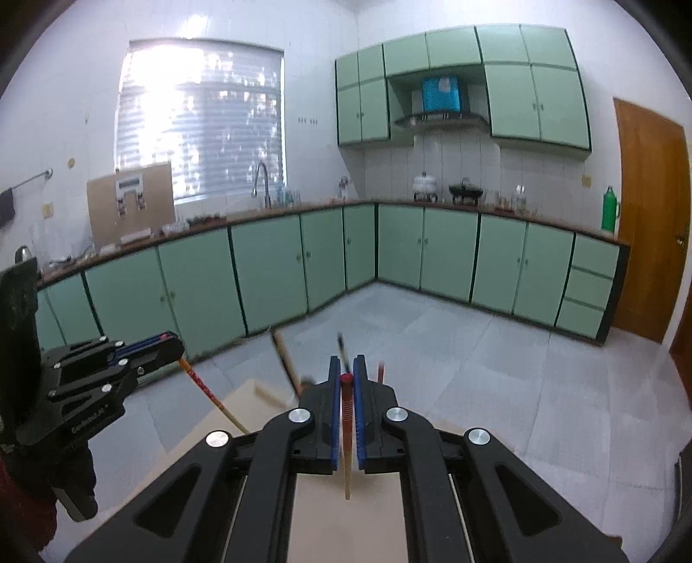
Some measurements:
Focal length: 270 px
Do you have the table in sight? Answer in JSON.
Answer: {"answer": true}
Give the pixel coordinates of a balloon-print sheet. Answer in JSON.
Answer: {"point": null}
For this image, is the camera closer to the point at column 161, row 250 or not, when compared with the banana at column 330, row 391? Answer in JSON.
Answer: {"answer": null}
